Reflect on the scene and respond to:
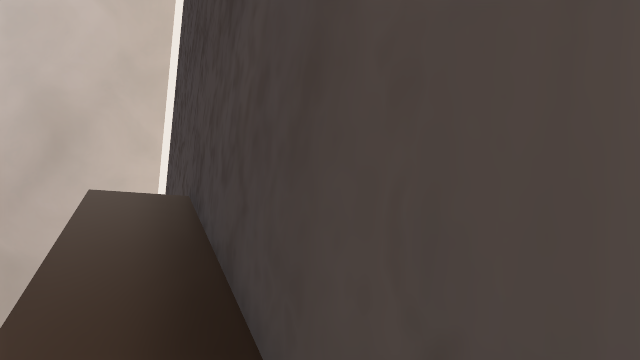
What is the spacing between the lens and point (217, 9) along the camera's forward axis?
62.8 centimetres

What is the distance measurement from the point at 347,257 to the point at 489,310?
0.081 m

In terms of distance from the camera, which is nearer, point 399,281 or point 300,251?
point 399,281

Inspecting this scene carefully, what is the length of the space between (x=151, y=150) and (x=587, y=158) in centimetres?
198.4

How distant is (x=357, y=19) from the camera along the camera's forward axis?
0.196 m

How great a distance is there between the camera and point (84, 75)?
1.799 m

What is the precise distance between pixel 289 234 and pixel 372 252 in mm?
98

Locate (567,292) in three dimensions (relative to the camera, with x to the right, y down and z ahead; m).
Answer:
(0.048, 0.022, 0.092)

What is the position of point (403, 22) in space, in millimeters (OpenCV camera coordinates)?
(29, -54, 160)

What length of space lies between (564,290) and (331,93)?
0.145 metres

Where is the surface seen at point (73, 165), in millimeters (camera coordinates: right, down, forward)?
(-966, -57, 1835)

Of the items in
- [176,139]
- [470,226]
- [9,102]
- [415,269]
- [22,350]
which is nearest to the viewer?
[470,226]

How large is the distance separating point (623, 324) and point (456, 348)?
47 mm

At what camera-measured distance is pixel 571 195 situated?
0.092 m

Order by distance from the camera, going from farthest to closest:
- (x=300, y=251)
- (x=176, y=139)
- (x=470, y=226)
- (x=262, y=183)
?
1. (x=176, y=139)
2. (x=262, y=183)
3. (x=300, y=251)
4. (x=470, y=226)

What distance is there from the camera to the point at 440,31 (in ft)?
0.456

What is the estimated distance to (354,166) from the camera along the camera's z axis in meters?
0.187

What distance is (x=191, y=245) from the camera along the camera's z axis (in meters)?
0.502

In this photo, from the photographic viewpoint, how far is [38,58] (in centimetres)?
173.8

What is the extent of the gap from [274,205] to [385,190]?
139mm

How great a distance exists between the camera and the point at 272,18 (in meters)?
0.335

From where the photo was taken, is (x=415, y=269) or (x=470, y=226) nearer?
(x=470, y=226)
